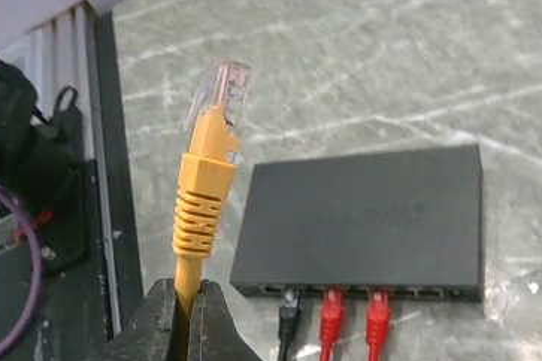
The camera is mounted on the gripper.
**To stretch a string straight from the camera to one object, which needs the shorter string, the black plug seen at (x=291, y=309) or the yellow plug seen at (x=208, y=170)?**
The yellow plug.

**For someone opposite the camera, to bring the black plug seen at (x=291, y=309) closer to the yellow plug seen at (x=208, y=170), should I say move it to your left or right?**
Right.

**Suppose two copies of the black TP-LINK box seen at (x=391, y=220) slid sideways at the same speed in opposite directions. Which way, left or right, is the one that exits the photo last going?**
Left.

**Suppose you skip the yellow plug seen at (x=208, y=170) except when it is nearer the camera than the red plug seen at (x=332, y=312). Do you skip the yellow plug seen at (x=208, y=170)?**
No.

**Is the pixel column number of the black TP-LINK box seen at (x=391, y=220) lower than that of the image's centre column?**
No.

